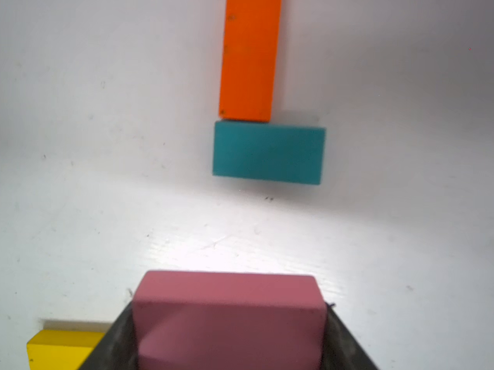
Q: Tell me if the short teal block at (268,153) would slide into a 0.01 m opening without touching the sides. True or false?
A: False.
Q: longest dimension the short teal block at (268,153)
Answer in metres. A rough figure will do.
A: Approx. 0.06 m.
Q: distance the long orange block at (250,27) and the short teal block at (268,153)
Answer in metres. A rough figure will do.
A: Approx. 0.06 m.
